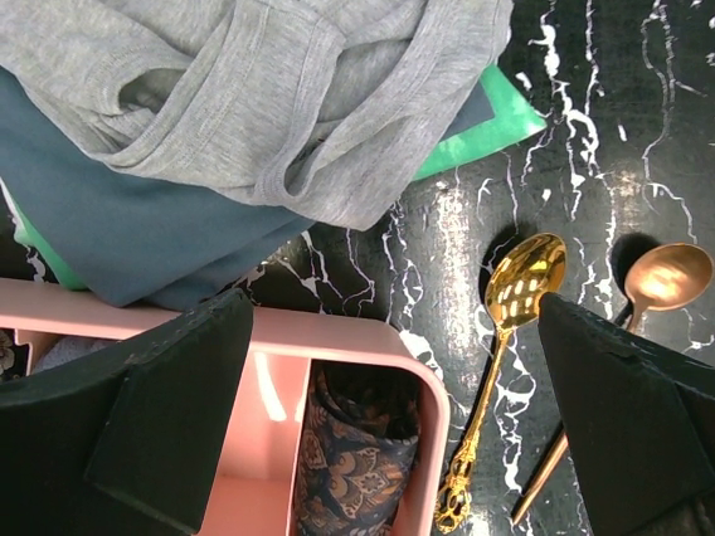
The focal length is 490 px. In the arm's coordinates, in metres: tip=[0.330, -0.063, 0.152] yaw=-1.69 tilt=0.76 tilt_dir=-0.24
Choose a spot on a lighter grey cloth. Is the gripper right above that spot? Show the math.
Lighter grey cloth: pixel (290, 69)
Spot straight below the gripper: (370, 245)
Offset right in the picture ~ -0.039 m
Offset up in the picture ~ 0.086 m
Picture right, in the arm's axes = (cos(yaw), sin(yaw)) = (cos(-1.69), sin(-1.69)) = (-0.119, -0.993)
Picture up, in the arm's axes = (-sin(yaw), cos(yaw)) = (0.993, -0.119)
Move = offset right * picture right + offset up * picture up = -0.039 * (-0.119, -0.993) + 0.086 * (0.993, -0.119) = (0.090, 0.028) m
Goal = tip + move = (0.330, -0.063) + (0.090, 0.028) = (0.420, -0.035) m
Length of the move = sqrt(0.090**2 + 0.028**2) = 0.094 m
Lined up (within 0.02 m)? 0.094 >= 0.02, so no
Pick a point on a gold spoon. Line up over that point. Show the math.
Gold spoon: pixel (530, 271)
Spot straight below the gripper: (370, 245)
Offset right in the picture ~ 0.086 m
Offset up in the picture ~ -0.010 m
Picture right, in the arm's axes = (cos(yaw), sin(yaw)) = (cos(-1.69), sin(-1.69)) = (-0.119, -0.993)
Picture up, in the arm's axes = (-sin(yaw), cos(yaw)) = (0.993, -0.119)
Move = offset right * picture right + offset up * picture up = 0.086 * (-0.119, -0.993) + (-0.010) * (0.993, -0.119) = (-0.020, -0.084) m
Goal = tip + move = (0.330, -0.063) + (-0.020, -0.084) = (0.310, -0.147) m
Length of the move = sqrt((-0.020)**2 + (-0.084)**2) = 0.086 m
Lined up before moving (within 0.02 m)? 0.086 >= 0.02, so no
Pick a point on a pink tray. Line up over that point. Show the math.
Pink tray: pixel (249, 501)
Spot straight below the gripper: (370, 245)
Offset right in the picture ~ -0.069 m
Offset up in the picture ~ -0.147 m
Picture right, in the arm's axes = (cos(yaw), sin(yaw)) = (cos(-1.69), sin(-1.69)) = (-0.119, -0.993)
Picture up, in the arm's axes = (-sin(yaw), cos(yaw)) = (0.993, -0.119)
Move = offset right * picture right + offset up * picture up = -0.069 * (-0.119, -0.993) + (-0.147) * (0.993, -0.119) = (-0.138, 0.086) m
Goal = tip + move = (0.330, -0.063) + (-0.138, 0.086) = (0.192, 0.023) m
Length of the move = sqrt((-0.138)**2 + 0.086**2) = 0.163 m
Lined up before moving (within 0.02 m)? 0.163 >= 0.02, so no
